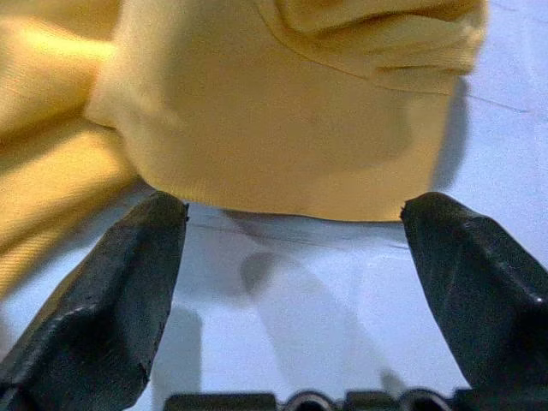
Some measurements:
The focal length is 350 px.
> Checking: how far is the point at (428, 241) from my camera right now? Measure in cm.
9.1 cm
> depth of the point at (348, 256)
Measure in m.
0.144 m
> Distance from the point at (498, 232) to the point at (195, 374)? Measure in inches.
3.8 in
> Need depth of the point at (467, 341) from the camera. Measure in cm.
7.5 cm
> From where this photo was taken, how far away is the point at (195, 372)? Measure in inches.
4.5 in
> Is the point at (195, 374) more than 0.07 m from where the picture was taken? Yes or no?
Yes
